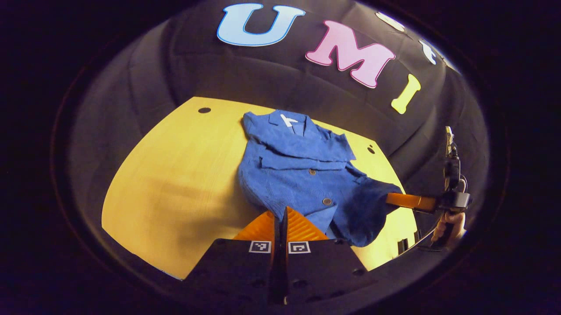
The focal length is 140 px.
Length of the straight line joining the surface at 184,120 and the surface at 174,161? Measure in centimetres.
That's roughly 25.7 centimetres.
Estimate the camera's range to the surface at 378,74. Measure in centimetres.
Maybe 38.4 centimetres.
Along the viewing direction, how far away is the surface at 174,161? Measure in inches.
It's roughly 12.2 inches from the lens.
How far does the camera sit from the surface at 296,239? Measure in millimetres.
Its depth is about 88 millimetres.
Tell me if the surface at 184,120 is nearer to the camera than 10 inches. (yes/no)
No.
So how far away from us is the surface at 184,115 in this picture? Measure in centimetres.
I'd say 47.3 centimetres.
